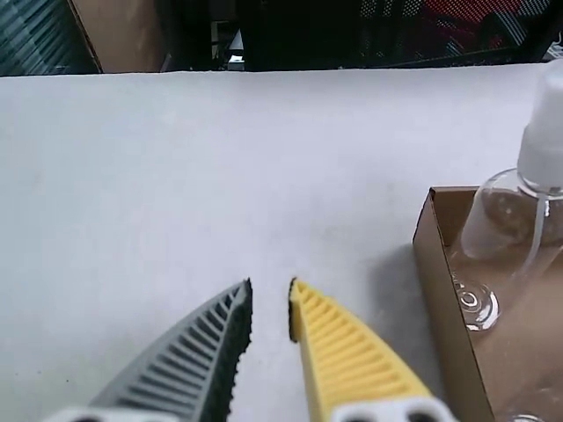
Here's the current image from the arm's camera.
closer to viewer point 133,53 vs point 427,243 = point 427,243
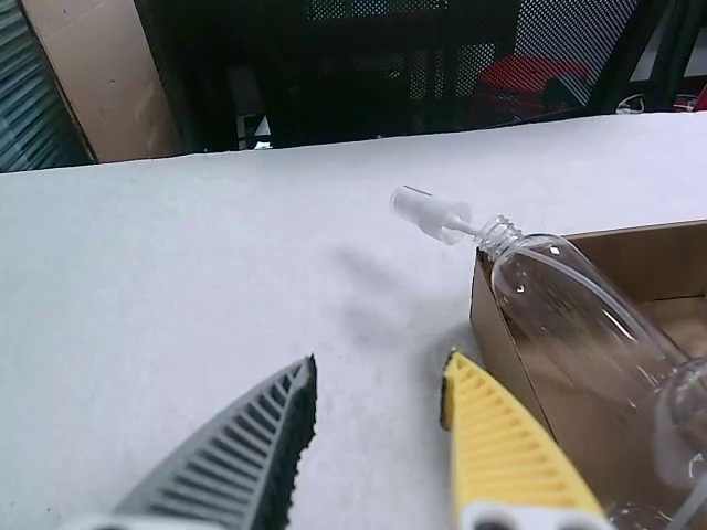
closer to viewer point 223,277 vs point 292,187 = point 223,277
